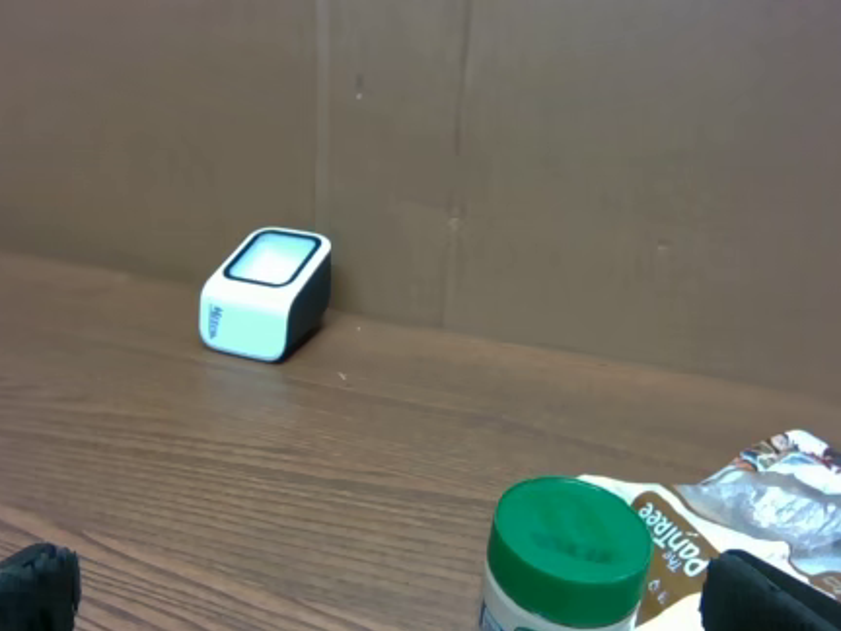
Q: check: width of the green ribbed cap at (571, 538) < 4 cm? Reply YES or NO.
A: NO
